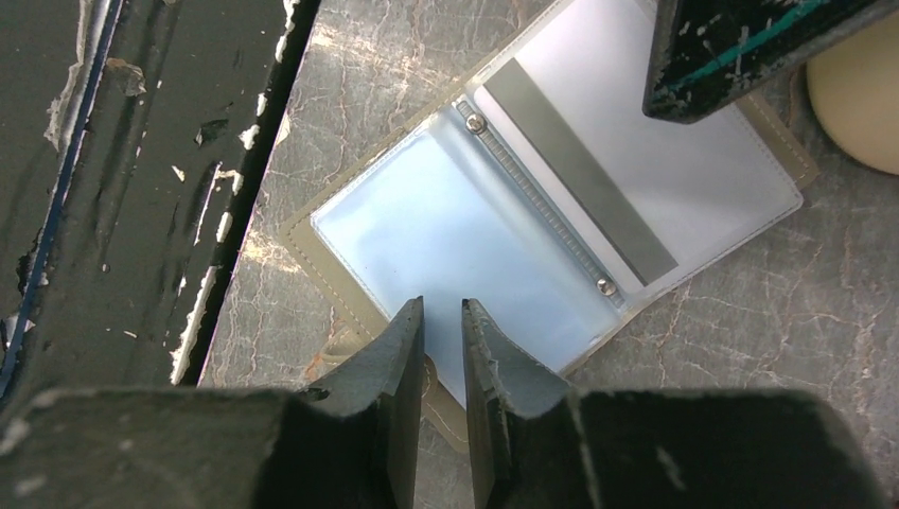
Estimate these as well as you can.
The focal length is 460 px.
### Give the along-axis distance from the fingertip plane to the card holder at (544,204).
28 millimetres.

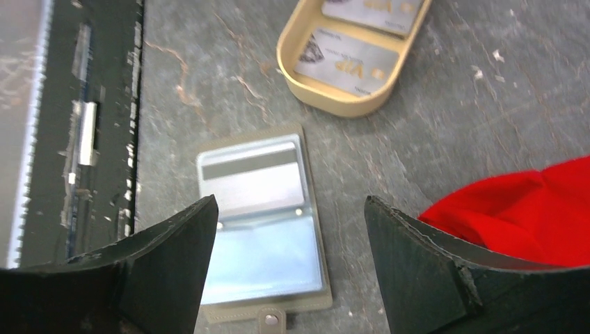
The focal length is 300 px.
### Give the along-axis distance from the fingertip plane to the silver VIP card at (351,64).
171 millimetres.

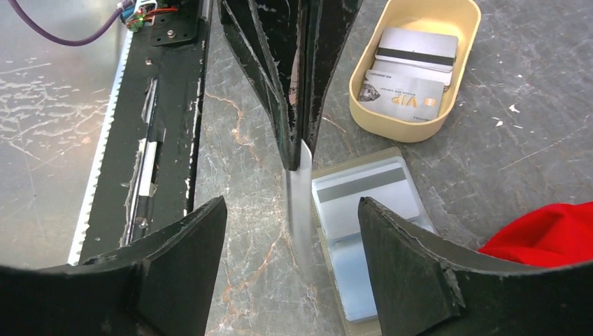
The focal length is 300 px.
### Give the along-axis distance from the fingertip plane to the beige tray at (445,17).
292 millimetres.

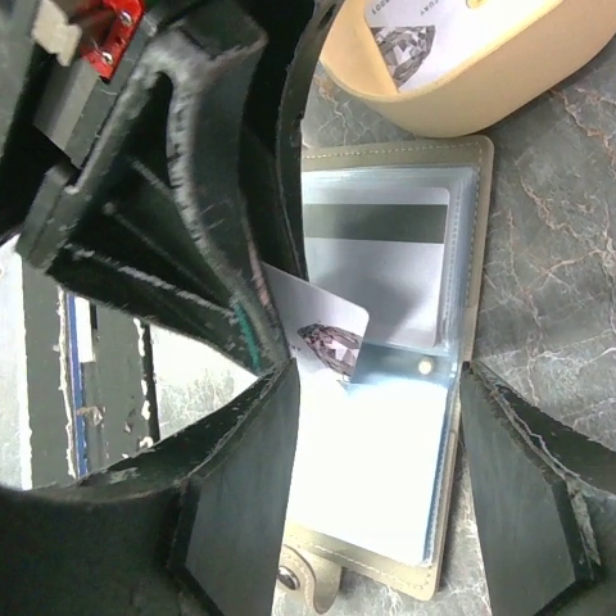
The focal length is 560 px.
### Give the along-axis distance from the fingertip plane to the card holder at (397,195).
70 millimetres.

